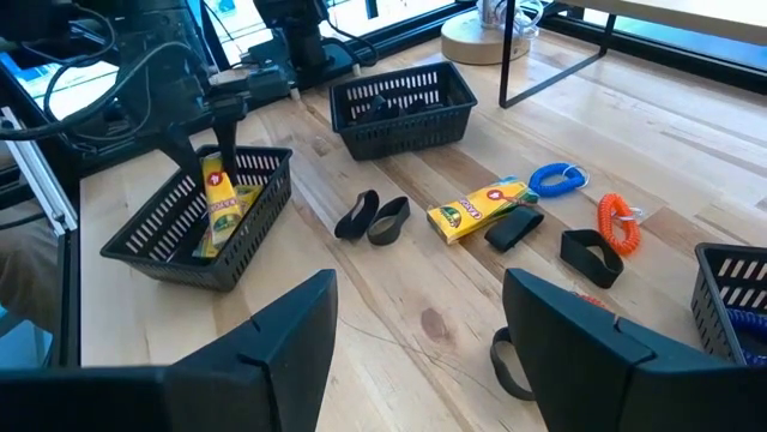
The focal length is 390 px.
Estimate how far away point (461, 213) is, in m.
0.35
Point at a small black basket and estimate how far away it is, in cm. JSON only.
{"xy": [731, 283], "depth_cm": 25.7}
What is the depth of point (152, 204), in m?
0.36
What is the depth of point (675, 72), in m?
0.50
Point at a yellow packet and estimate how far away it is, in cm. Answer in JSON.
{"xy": [461, 216], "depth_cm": 34.7}
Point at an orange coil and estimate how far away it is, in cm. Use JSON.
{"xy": [614, 209], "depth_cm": 34.4}
